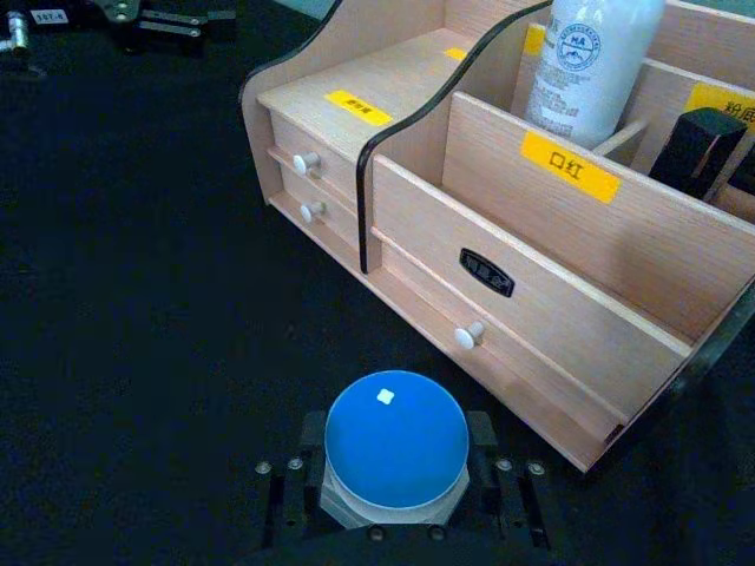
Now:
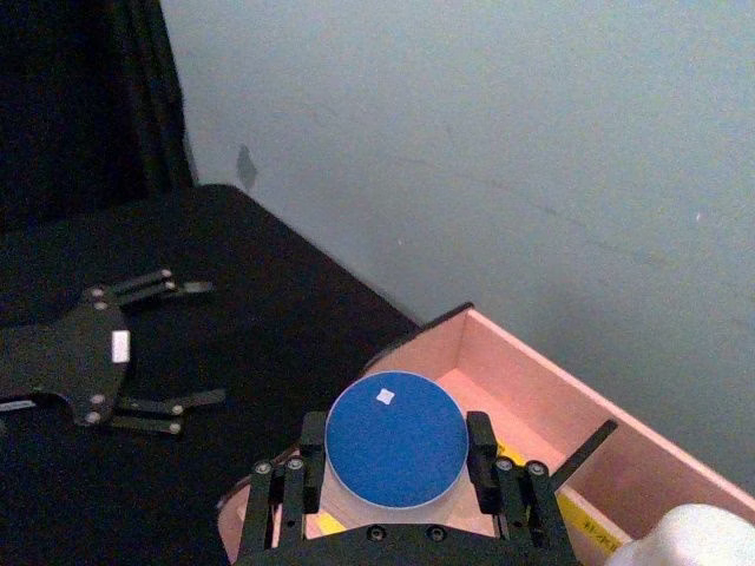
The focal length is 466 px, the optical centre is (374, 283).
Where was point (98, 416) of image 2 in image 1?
[126, 17]
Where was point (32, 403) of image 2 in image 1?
[65, 17]
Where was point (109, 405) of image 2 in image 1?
[133, 10]
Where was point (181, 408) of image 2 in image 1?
[197, 21]
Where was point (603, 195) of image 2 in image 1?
out of view
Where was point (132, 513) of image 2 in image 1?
[167, 176]
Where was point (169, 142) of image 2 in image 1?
out of view
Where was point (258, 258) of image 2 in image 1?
[253, 25]
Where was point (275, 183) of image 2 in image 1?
out of view
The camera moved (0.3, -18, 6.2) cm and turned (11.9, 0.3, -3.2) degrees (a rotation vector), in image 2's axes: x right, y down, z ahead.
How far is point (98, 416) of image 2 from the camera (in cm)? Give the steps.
Same point in image 1: (126, 17)
Lens distortion: small
Without the rotation = (126, 17) rotated by (-11.9, -0.3, 3.2) degrees = (157, 121)
Parallax in y = 121 - 416 = -295 px
Pixels from centre = 121 - 283 = -162 px
Depth = (focal length × move down - pixels from centre × move ahead) / parallax = (466 × (-18) - (-162) × 6.2) / (-295) = (-8388 - (-1004.4)) / (-295) = -7383.6 / (-295) = 25.0 cm
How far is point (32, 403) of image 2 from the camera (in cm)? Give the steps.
Same point in image 1: (65, 17)
Lens distortion: small
Without the rotation = (65, 17) rotated by (-11.9, -0.3, 3.2) degrees = (101, 118)
Parallax in y = 118 - 403 = -285 px
Pixels from centre = 118 - 283 = -165 px
Depth = (focal length × move down - pixels from centre × move ahead) / parallax = (466 × (-18) - (-165) × 6.2) / (-285) = (-8388 - (-1023)) / (-285) = -7365 / (-285) = 25.8 cm
